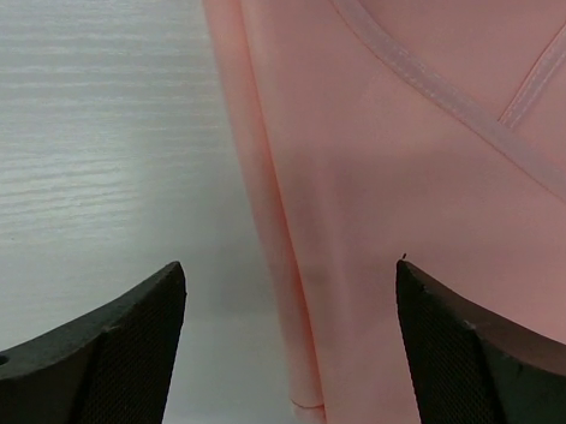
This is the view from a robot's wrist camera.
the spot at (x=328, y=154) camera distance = 172 mm
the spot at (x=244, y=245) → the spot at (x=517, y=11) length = 129 mm
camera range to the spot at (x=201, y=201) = 172 mm
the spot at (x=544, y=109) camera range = 175 mm
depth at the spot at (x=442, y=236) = 186 mm
